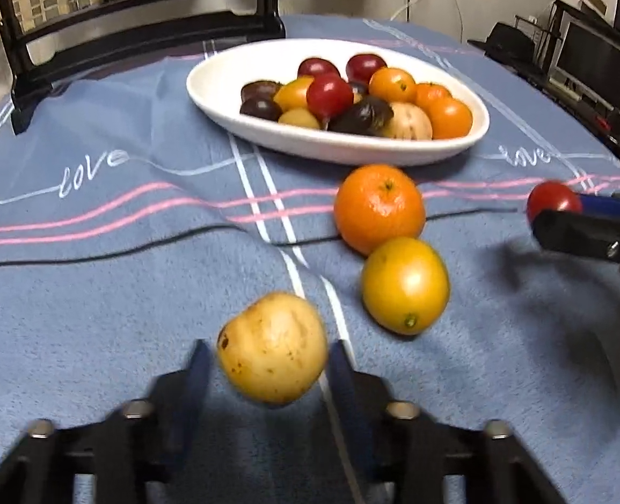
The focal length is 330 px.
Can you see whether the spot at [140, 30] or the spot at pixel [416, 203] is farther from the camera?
The spot at [140, 30]
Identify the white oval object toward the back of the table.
It is a shallow white dish.
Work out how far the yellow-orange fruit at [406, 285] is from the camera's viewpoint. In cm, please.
11.7cm
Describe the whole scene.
A table covered with a blue striped cloth holds a white oval dish full of small colorful round produce, with a few more pieces lying loose in front. Dark gripper fingers reach in from the bottom edge around a pale yellow, speckled round item. A black chair and some dark equipment are visible in the background.
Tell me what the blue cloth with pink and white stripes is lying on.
The blue striped cloth is lying on a table.
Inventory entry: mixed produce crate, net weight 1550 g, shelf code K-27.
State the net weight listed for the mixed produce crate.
The listed net weight is 1550 g.
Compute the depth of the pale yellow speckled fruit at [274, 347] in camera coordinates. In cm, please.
9.8cm
